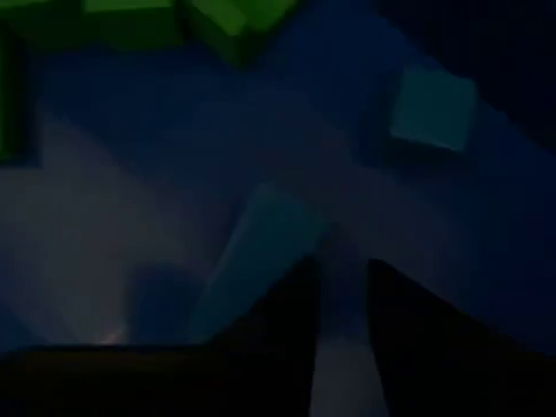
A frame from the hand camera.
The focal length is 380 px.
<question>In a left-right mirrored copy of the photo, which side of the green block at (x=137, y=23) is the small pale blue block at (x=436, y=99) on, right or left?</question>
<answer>Left</answer>
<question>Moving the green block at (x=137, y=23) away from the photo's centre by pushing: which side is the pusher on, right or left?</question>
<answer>Right</answer>
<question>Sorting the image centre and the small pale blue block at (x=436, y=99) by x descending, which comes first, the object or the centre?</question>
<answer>The object</answer>
